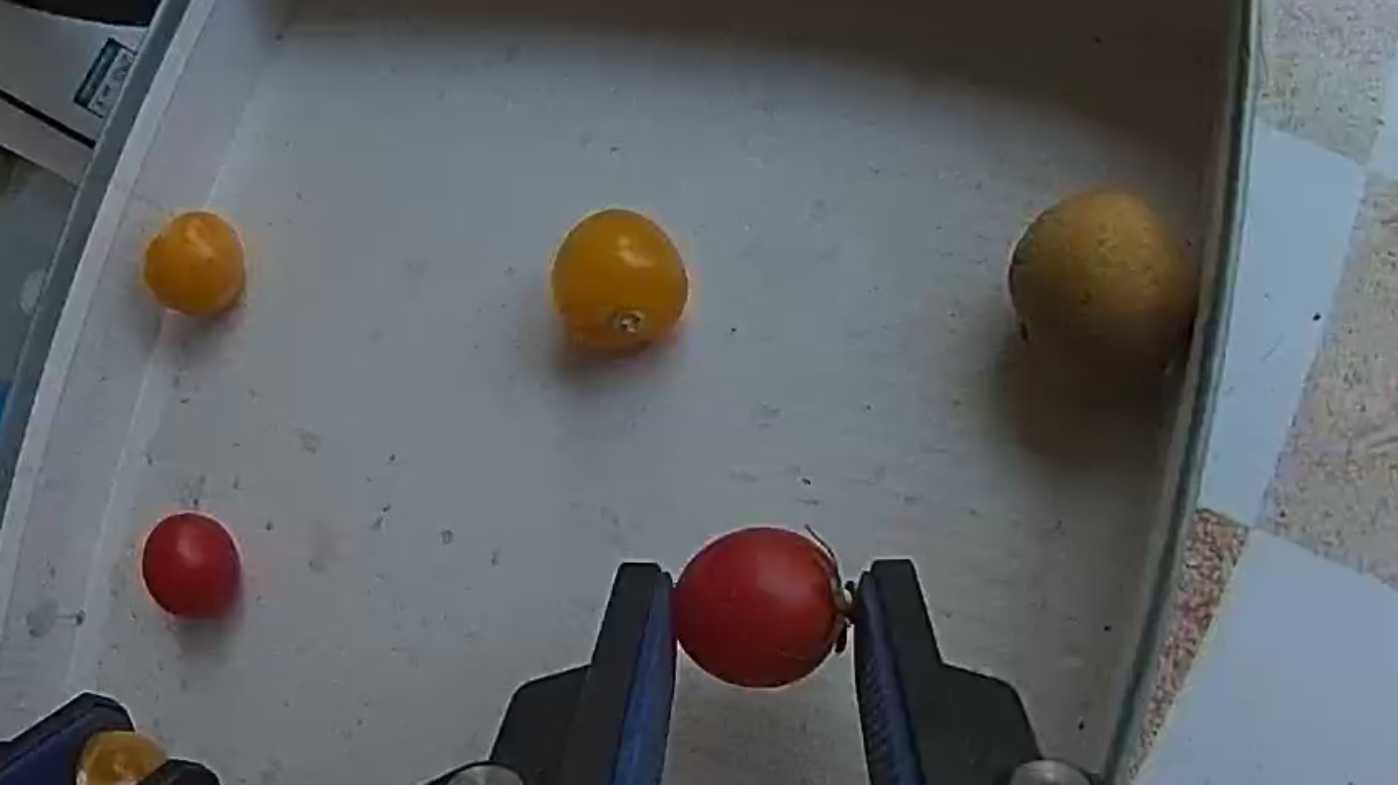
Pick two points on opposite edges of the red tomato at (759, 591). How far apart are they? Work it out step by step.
Physical size ≈ 2.0 cm
Opposite edges: (759, 526), (759, 689)
Apparent size = 689 − 526 = 163 px
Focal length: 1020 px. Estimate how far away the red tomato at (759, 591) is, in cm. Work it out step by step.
Distance = focal length × physical size ÷ apparent size = 1020 × 2.0 ÷ 163 = 12.5 cm
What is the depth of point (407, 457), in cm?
17.5
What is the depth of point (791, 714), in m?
0.147
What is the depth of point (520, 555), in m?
0.164
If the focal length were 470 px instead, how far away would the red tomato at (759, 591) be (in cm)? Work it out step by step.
Distance = focal length × physical size ÷ apparent size = 470 × 2.0 ÷ 163 = 5.8 cm
